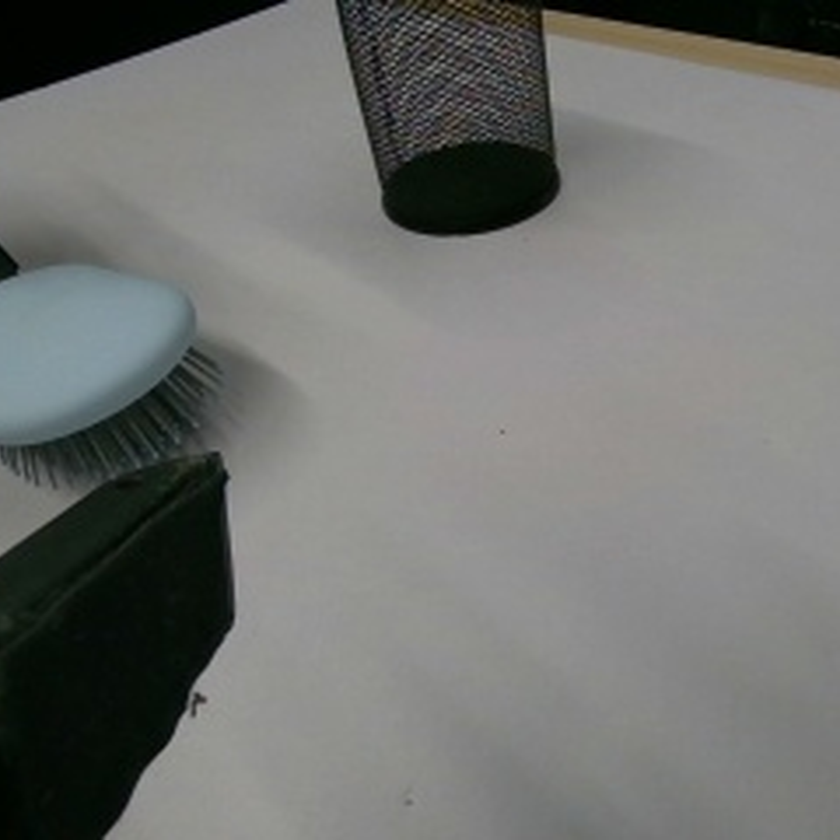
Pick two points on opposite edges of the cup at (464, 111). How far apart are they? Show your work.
Physical size ~ 7.5 cm
Edges: (366, 121), (547, 103)
Apparent size = sqrt((547 - 366)**2 + (121 - 103)**2) = 182 px
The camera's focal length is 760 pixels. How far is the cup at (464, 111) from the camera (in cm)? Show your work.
Depth = focal length * physical size / apparent size = 760 * 7.5 / 182 = 31.3 cm
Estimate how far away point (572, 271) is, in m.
0.296
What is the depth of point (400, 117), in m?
0.298
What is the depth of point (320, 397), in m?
0.259
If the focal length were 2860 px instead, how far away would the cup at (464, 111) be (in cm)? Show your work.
Depth = focal length * physical size / apparent size = 2860 * 7.5 / 182 = 117.9 cm
